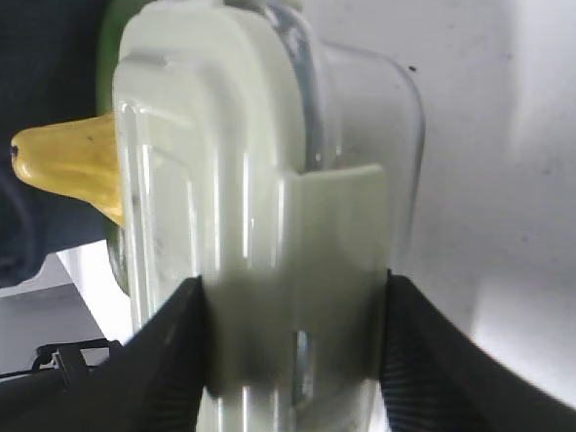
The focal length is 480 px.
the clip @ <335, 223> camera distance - 9 centimetres
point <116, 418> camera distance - 6 centimetres
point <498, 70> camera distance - 11 centimetres
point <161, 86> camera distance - 11 centimetres
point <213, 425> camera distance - 12 centimetres
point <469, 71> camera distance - 12 centimetres
